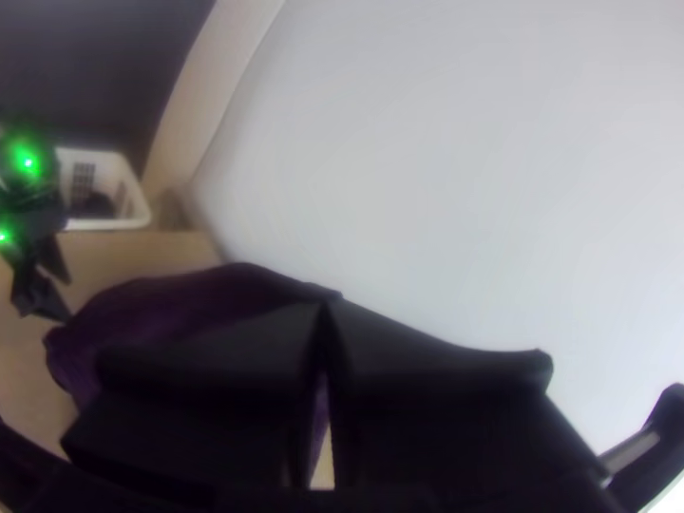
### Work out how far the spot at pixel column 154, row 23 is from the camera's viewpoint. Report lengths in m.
0.978 m

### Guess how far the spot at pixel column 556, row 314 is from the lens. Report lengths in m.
0.467 m

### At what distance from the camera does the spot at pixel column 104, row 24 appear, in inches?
32.5 in

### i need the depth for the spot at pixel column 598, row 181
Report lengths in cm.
40.3 cm

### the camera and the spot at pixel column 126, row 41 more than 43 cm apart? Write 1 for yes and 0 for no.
1

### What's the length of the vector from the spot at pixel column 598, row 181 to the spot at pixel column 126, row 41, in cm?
167.7 cm

